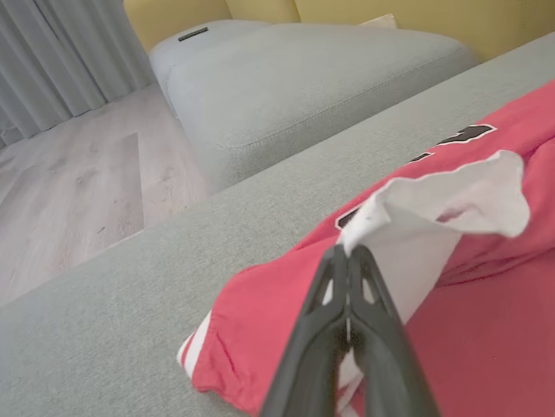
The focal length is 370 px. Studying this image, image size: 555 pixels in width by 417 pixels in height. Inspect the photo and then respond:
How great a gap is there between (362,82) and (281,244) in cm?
47.2

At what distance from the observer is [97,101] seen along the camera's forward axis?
3.538 metres

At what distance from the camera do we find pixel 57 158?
2.486m

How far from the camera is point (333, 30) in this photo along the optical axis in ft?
3.370

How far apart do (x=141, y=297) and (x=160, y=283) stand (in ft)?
0.054

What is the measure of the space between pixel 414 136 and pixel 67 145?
276.8 centimetres

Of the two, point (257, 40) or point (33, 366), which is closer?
point (33, 366)

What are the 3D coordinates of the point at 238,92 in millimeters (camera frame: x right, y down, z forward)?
(-75, -235, 785)

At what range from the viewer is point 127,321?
28.4cm

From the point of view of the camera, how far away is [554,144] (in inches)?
7.72

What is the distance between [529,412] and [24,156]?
333.2 cm

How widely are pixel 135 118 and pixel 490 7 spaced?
2402 mm

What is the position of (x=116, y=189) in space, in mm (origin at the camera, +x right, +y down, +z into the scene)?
(-652, -75, 1662)

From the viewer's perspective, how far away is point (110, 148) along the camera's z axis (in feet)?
7.372

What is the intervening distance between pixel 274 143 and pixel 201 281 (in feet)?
1.239

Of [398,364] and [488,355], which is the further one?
[488,355]

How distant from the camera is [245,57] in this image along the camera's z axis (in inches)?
40.98

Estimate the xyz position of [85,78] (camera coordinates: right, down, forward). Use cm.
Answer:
(-159.7, -109.2, 344.0)

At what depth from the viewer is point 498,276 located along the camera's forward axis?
0.167m

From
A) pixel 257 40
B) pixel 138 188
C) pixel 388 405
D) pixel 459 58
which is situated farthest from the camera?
pixel 138 188

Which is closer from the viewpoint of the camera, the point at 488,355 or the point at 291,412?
the point at 291,412

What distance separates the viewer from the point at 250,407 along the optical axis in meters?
0.170

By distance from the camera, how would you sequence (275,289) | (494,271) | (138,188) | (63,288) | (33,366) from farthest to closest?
(138,188), (63,288), (33,366), (275,289), (494,271)
